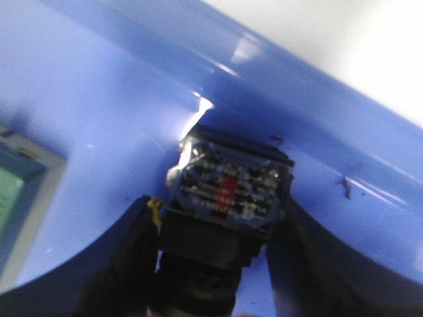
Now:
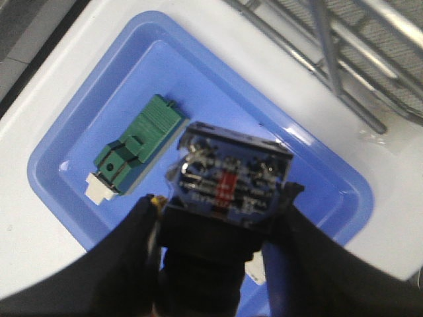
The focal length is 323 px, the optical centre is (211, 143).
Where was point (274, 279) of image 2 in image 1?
on the gripper
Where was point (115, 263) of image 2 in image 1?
on the gripper
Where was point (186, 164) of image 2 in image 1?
moved
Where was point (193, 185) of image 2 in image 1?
moved
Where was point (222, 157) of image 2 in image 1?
moved
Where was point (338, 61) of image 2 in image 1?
out of view
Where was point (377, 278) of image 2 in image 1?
on the gripper
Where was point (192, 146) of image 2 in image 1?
moved
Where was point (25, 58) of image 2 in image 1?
out of view
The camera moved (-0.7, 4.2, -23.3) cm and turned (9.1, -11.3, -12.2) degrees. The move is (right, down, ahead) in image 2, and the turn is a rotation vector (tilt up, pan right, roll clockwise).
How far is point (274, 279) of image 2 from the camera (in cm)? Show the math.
Match in image 1: it moves with the camera, so can't triangulate
Depth by eye ≈ 10.2 cm
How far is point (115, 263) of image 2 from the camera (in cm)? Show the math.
Match in image 1: it moves with the camera, so can't triangulate
Depth by eye ≈ 7.5 cm
